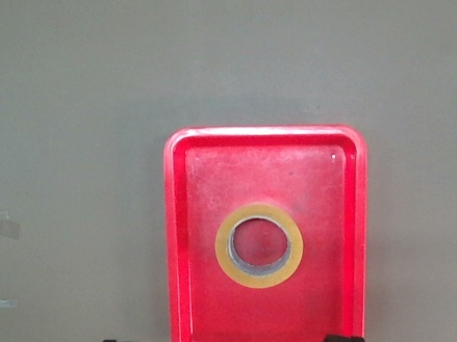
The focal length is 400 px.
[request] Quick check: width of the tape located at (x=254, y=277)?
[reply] 11.2 centimetres
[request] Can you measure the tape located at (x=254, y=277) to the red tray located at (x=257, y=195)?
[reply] 11.3 centimetres
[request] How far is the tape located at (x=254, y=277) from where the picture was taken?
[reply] 52.5 centimetres
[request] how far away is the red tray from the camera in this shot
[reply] 56.0 centimetres
